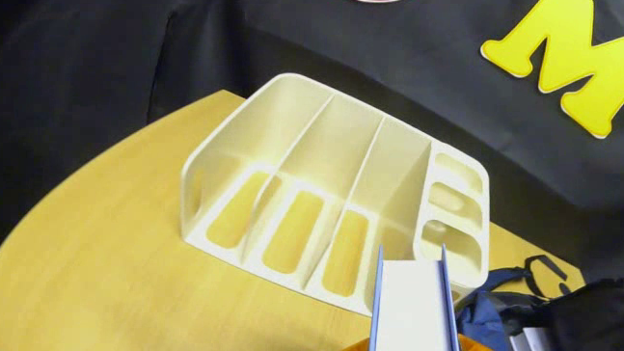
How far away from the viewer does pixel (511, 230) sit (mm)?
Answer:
626 millimeters
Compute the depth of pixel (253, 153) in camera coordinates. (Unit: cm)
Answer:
48.4 centimeters
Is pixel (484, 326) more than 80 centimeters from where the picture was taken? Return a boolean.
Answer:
false
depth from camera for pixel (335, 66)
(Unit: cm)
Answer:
59.3 centimeters
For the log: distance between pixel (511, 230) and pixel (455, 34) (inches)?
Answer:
21.4 inches
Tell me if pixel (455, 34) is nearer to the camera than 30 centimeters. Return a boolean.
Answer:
false
